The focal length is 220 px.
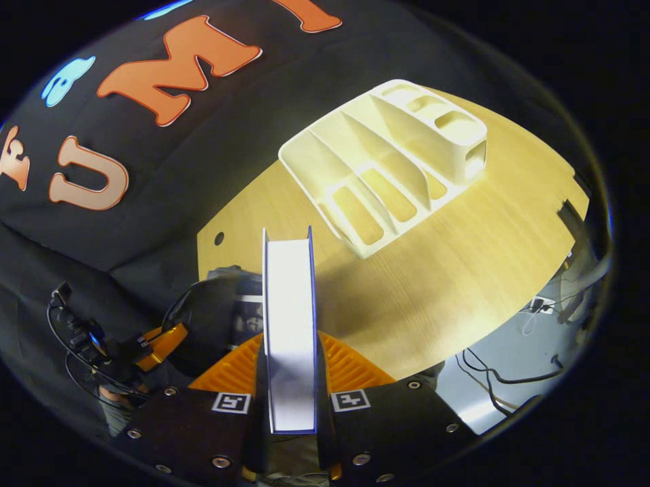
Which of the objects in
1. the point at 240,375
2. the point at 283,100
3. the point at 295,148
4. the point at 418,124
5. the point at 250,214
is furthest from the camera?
the point at 250,214

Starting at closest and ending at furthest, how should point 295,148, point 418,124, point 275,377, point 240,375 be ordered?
point 240,375 < point 275,377 < point 418,124 < point 295,148

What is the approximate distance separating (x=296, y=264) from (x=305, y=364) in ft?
0.253

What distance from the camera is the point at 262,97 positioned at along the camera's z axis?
1.518 ft

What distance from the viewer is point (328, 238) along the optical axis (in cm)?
48.3

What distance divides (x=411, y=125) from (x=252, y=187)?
0.577 metres

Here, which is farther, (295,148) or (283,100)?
(283,100)

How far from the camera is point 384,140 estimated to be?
32.7 cm

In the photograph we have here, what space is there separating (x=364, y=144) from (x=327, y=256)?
0.290m

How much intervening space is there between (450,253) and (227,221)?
0.692 m

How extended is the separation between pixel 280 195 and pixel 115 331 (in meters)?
0.999

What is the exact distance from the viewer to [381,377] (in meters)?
0.084

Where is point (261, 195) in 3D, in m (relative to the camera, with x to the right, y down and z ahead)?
(-0.202, -0.182, 0.672)

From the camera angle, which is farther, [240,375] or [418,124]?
[418,124]

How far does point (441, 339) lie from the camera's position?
284mm

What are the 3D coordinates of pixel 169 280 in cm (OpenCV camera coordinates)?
(-67.3, 18.5, 76.1)

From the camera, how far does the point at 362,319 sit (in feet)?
1.199

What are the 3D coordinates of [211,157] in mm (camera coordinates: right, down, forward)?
(-338, -312, 559)

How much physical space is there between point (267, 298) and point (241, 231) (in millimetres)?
568

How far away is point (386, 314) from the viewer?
0.349m

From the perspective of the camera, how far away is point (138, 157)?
0.405 metres

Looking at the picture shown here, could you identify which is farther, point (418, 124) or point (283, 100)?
point (283, 100)

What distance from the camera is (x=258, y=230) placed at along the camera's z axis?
1.994ft
